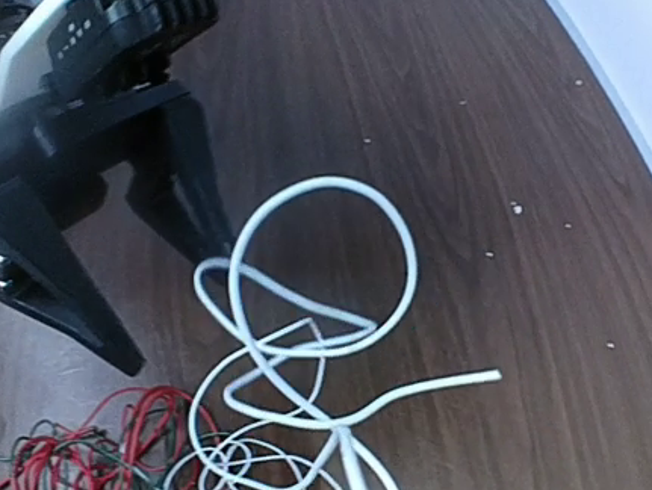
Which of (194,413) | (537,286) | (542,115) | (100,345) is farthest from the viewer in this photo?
(542,115)

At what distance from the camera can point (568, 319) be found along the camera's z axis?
14.32 inches

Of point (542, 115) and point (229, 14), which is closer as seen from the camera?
point (542, 115)

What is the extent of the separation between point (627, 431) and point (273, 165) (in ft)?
1.156

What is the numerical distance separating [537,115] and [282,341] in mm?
334

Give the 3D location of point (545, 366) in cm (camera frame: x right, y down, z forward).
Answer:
(15.9, 9.0, 34.4)

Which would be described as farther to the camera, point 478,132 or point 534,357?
point 478,132

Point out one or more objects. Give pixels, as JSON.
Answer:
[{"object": "red cable", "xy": [71, 489]}]

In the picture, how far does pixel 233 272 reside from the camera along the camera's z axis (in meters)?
0.216

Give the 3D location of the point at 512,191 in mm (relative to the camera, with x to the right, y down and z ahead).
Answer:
(160, -47, 422)

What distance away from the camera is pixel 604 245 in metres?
0.399

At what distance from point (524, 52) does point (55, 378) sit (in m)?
0.557

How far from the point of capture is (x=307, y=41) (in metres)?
0.507

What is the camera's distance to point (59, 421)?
0.312 metres

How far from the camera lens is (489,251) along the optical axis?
39.1cm

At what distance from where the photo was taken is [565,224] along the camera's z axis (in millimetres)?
407

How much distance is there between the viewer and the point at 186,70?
0.479 metres

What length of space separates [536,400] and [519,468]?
0.052 metres
